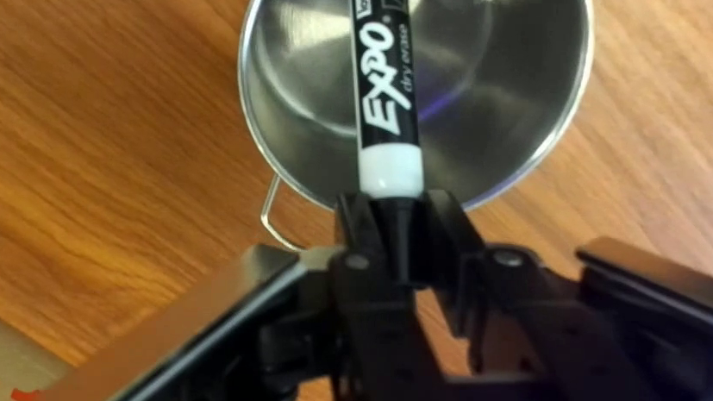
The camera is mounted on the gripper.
From where this photo was taken, how far away is the point at 436,278?
~16.1 centimeters.
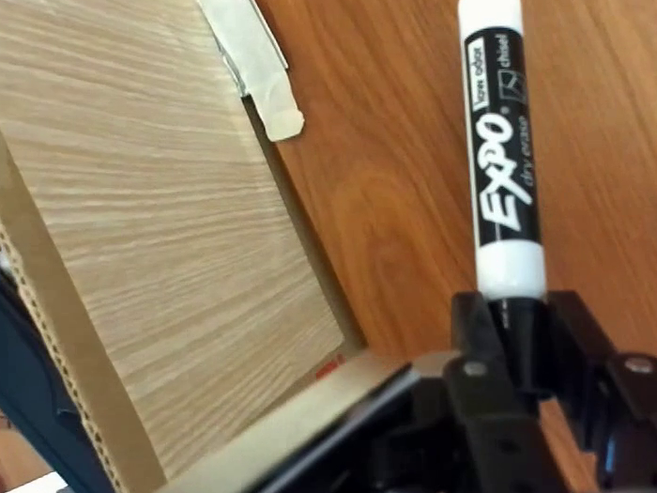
From where this photo was taken, how far away is the point at 603,30?
~27.9 centimeters.
